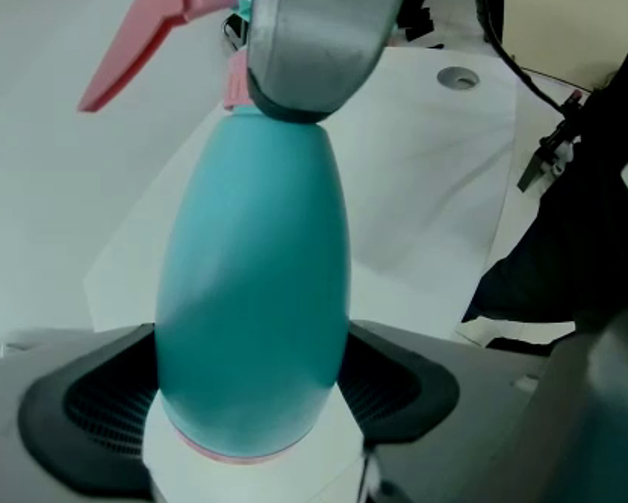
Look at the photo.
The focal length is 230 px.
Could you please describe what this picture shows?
A gripper with black fingertips is around a teal bottle with a pink trigger, with a white tabletop behind it and something dark at the right.
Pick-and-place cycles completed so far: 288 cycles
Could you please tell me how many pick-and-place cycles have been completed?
288 cycles have been completed so far.
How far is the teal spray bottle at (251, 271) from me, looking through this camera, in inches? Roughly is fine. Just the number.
2
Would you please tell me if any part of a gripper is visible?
Yes, it is.
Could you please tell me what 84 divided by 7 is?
It is 12.
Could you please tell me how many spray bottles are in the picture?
There is one spray bottle.
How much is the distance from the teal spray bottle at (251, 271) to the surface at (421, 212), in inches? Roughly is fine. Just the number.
9
